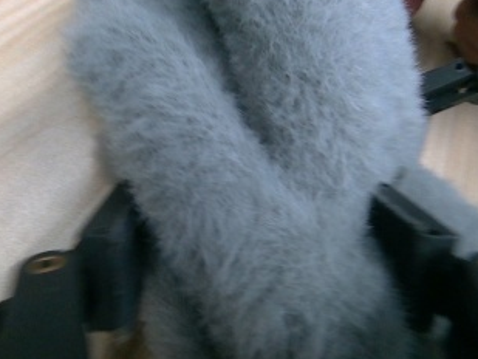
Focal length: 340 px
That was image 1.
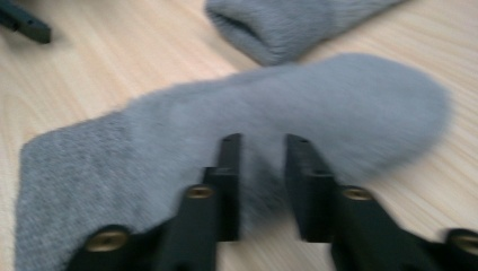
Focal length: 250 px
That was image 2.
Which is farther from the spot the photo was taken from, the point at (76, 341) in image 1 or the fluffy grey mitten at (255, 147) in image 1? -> the fluffy grey mitten at (255, 147) in image 1
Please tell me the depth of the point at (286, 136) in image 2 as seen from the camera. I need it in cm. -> about 10.1 cm
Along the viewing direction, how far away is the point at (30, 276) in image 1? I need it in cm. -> about 6.0 cm
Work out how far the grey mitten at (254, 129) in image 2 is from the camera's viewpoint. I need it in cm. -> about 12.8 cm
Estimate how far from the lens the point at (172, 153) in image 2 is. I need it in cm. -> about 11.9 cm
